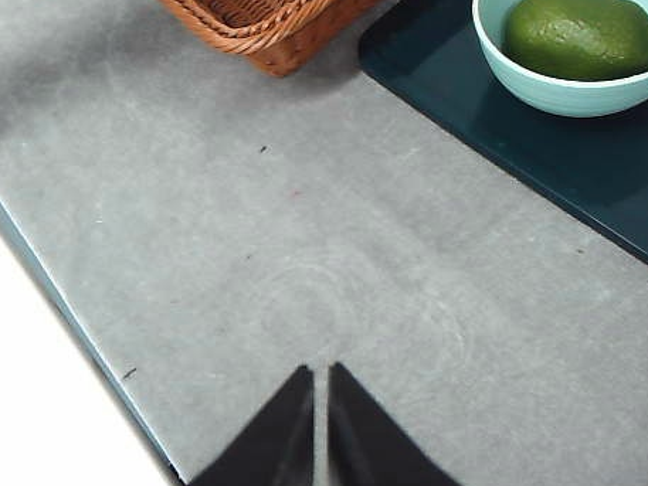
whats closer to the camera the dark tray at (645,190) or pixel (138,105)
The dark tray at (645,190).

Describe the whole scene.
A mostly bare grey surface with a few small marks fills the view, and its edge runs along the lower left. Part of a woven basket is at the top, and a dark tray at the upper right holds a light teal bowl with a green fruit inside. Two dark gripper fingers reach in from the bottom.

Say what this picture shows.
A grey tabletop is seen from a gripper's camera, with a wicker basket at the top and a green fruit in a pale teal bowl on a dark tray.

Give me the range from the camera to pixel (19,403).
36.2 cm.

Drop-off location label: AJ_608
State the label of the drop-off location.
AJ_608

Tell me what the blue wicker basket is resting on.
The wicker basket is orange-brown, not blue, and it rests on the grey surface.

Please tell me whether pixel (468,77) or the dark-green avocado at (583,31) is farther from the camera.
Pixel (468,77).

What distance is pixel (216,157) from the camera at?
41.6 cm.

